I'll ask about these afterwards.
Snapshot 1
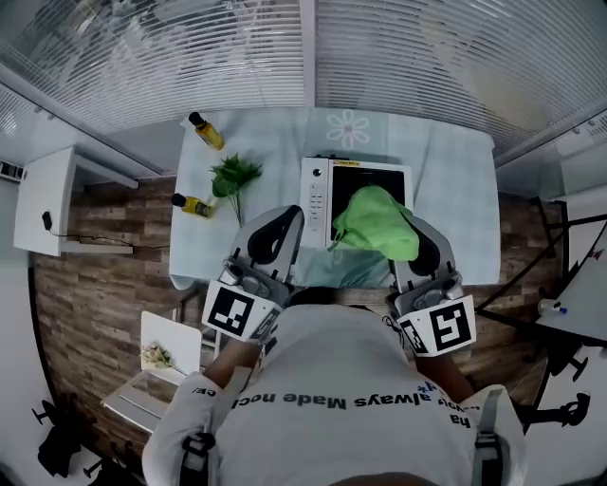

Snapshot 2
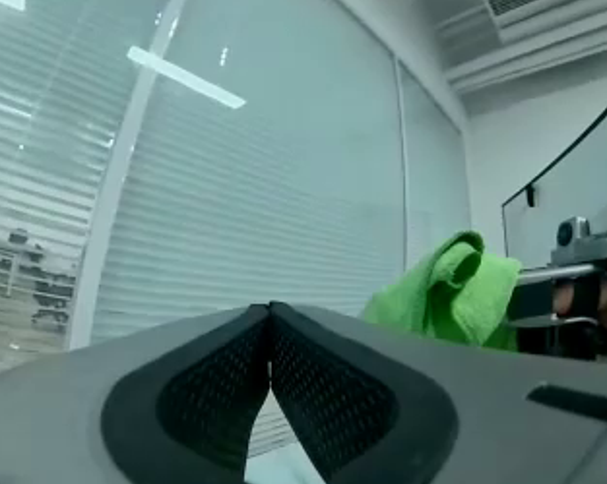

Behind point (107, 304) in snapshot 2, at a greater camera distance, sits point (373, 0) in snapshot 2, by 0.70 meters.
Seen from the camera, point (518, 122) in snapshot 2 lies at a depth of 1.94 meters.
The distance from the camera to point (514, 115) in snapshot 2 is 1.96 meters.
